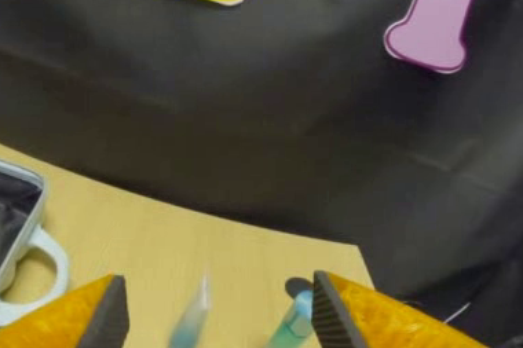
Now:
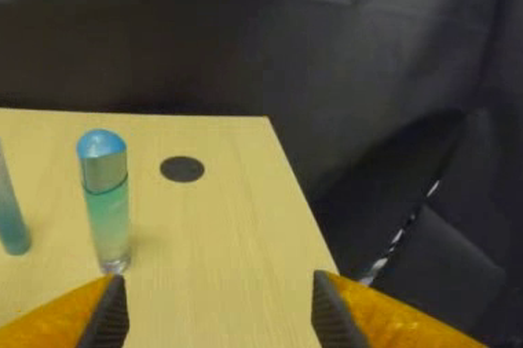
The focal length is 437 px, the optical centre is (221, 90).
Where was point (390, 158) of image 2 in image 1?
[427, 291]
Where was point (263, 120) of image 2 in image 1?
[354, 248]
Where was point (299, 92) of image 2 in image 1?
[390, 233]
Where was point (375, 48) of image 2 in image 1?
[453, 209]
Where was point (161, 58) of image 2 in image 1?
[288, 189]
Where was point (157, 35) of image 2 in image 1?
[293, 170]
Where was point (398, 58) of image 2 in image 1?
[466, 218]
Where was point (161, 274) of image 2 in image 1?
out of view
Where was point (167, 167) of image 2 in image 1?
[282, 290]
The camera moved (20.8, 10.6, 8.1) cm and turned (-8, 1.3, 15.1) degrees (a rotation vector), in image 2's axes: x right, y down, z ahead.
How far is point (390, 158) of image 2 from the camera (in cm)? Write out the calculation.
Match in image 1: (427, 291)
Lens distortion: too large to triangulate
Estimated depth ≈ 74.4 cm
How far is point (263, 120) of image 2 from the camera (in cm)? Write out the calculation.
Match in image 1: (354, 248)
Lens distortion: too large to triangulate
Estimated depth ≈ 64.8 cm
